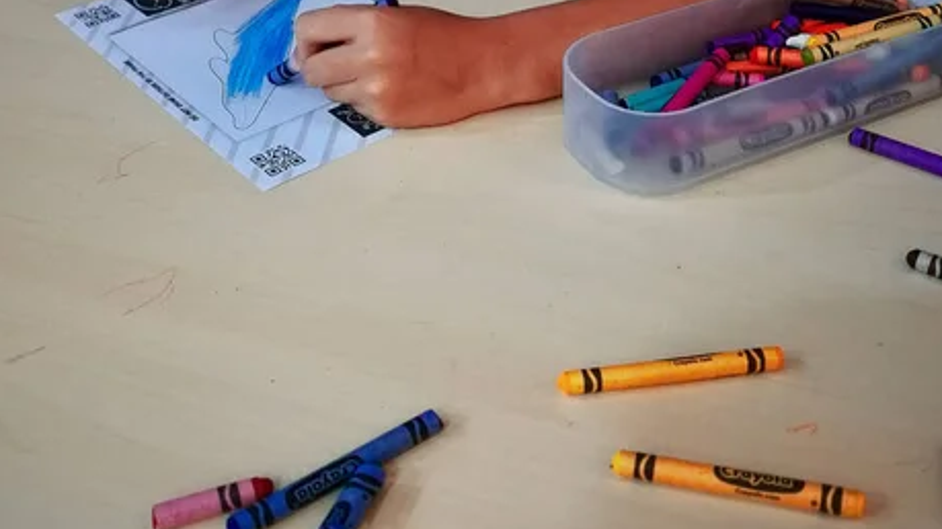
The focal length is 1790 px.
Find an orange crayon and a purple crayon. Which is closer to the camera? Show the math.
Orange crayon: pixel (741, 484), depth ≈ 60.5 cm
Purple crayon: pixel (940, 167), depth ≈ 73.4 cm
Comparison: 60.5 < 73.4
Closer to the camera: orange crayon
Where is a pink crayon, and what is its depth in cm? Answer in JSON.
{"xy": [210, 503], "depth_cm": 60.1}
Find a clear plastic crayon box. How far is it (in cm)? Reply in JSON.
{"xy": [770, 101], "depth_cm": 73.3}
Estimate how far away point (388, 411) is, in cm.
63.3
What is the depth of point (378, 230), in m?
0.712
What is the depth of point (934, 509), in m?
0.603
